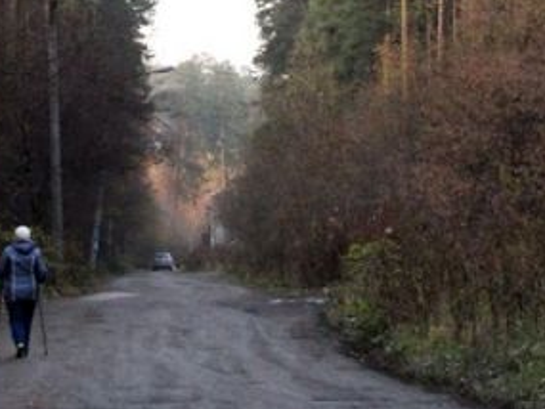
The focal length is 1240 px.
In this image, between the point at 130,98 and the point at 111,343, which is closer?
the point at 111,343

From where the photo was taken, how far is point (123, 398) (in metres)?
12.8

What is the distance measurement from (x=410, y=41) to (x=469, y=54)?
2676cm

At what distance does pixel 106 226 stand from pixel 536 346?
5972 cm

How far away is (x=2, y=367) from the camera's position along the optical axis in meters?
15.9

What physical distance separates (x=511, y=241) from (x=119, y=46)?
3409 cm

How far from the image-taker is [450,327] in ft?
55.6

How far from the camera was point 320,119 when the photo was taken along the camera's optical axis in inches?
1721

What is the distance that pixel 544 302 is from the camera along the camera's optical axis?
1436 cm

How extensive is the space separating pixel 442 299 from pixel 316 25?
1688 inches

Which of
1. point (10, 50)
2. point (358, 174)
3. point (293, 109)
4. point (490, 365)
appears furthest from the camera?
point (293, 109)

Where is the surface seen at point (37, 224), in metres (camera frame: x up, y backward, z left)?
(-0.64, -38.82, 7.44)

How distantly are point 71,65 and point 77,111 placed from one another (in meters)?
1.76

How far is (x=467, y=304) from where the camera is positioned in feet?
54.7

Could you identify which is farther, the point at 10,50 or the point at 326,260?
the point at 326,260

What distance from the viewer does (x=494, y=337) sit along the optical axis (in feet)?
50.4

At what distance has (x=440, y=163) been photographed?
18.4 m

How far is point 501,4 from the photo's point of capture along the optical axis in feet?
88.1

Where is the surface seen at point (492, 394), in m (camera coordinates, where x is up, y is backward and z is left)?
(-2.00, -13.21, -2.30)

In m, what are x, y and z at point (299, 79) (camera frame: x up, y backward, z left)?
(5.19, -51.63, -1.10)

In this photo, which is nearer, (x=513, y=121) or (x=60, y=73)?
(x=513, y=121)

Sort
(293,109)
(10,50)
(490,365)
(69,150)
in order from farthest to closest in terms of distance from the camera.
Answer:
(293,109) > (69,150) > (10,50) > (490,365)

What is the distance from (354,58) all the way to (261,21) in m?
17.6
